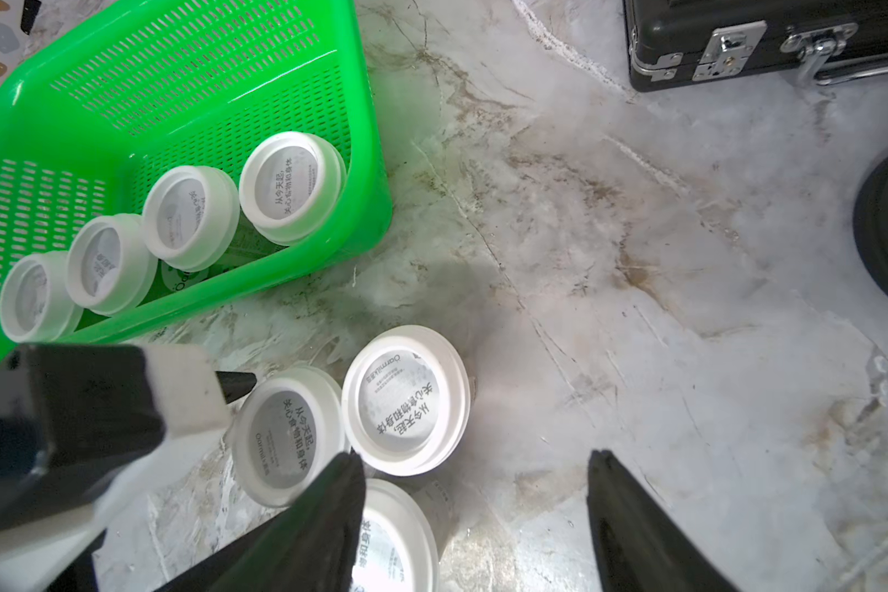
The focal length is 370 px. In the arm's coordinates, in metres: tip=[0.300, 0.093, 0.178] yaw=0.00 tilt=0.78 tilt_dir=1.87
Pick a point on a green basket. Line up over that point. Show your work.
Green basket: pixel (220, 59)
Spot straight below the gripper: (547, 410)
Gap right in the picture ≈ -0.284 m
Gap up in the picture ≈ 0.284 m
Picture right, in the arm's axes = (cos(yaw), sin(yaw)) = (cos(0.00), sin(0.00)) = (1.000, 0.000)
Picture up, in the arm's axes = (-sin(yaw), cos(yaw)) = (0.000, 1.000)
Move = gap right * picture right + gap up * picture up = -0.284 * (1.000, 0.000) + 0.284 * (0.000, 1.000) = (-0.284, 0.284) m
Target = tip + move = (0.300, 0.093) + (-0.284, 0.284) = (0.016, 0.377) m
Distance to move = sqrt((-0.284)^2 + 0.284^2) = 0.402 m
Lined up to begin with (within 0.02 m)? 0.402 >= 0.02, so no
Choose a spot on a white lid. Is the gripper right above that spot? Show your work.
White lid: pixel (39, 312)
Spot straight below the gripper: (547, 410)
Gap right in the picture ≈ -0.387 m
Gap up in the picture ≈ 0.063 m
Picture right, in the arm's axes = (cos(yaw), sin(yaw)) = (cos(0.00), sin(0.00)) = (1.000, 0.000)
Picture up, in the arm's axes = (-sin(yaw), cos(yaw)) = (0.000, 1.000)
Move = gap right * picture right + gap up * picture up = -0.387 * (1.000, 0.000) + 0.063 * (0.000, 1.000) = (-0.387, 0.063) m
Target = tip + move = (0.300, 0.093) + (-0.387, 0.063) = (-0.087, 0.156) m
Distance to move = sqrt((-0.387)^2 + 0.063^2) = 0.392 m
Lined up (within 0.02 m)? 0.392 >= 0.02, so no
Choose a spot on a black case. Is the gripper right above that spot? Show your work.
Black case: pixel (738, 2)
Spot straight below the gripper: (547, 410)
Gap right in the picture ≈ 0.122 m
Gap up in the picture ≈ 0.207 m
Picture right, in the arm's axes = (cos(yaw), sin(yaw)) = (cos(0.00), sin(0.00)) = (1.000, 0.000)
Picture up, in the arm's axes = (-sin(yaw), cos(yaw)) = (0.000, 1.000)
Move = gap right * picture right + gap up * picture up = 0.122 * (1.000, 0.000) + 0.207 * (0.000, 1.000) = (0.122, 0.207) m
Target = tip + move = (0.300, 0.093) + (0.122, 0.207) = (0.422, 0.300) m
Distance to move = sqrt(0.122^2 + 0.207^2) = 0.240 m
Lined up (within 0.02 m)? 0.240 >= 0.02, so no
